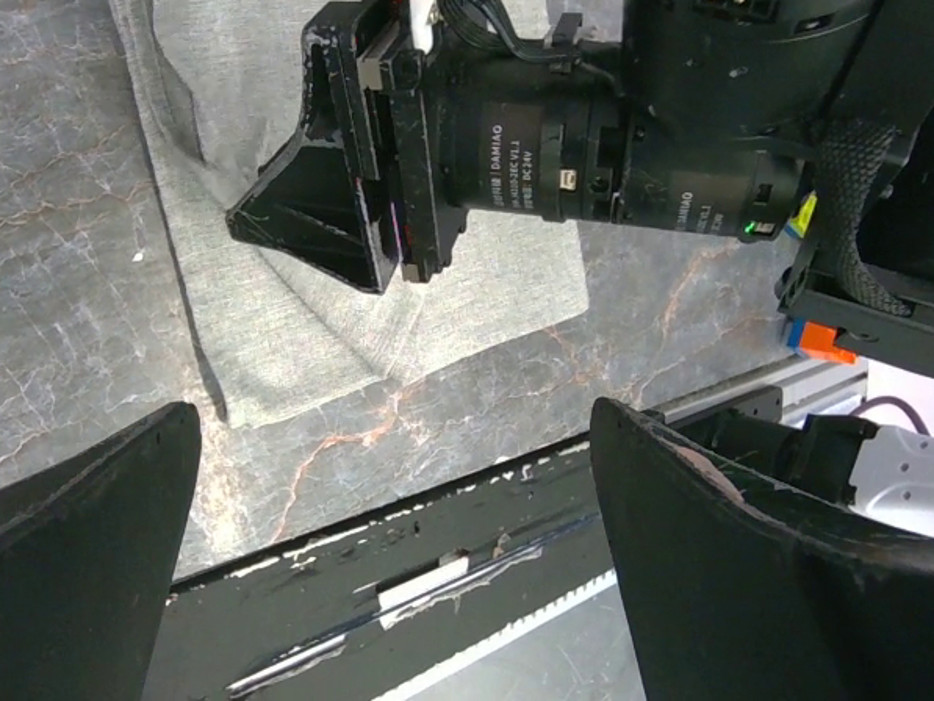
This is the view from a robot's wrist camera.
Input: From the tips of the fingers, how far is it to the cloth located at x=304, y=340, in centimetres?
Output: 20.9 cm
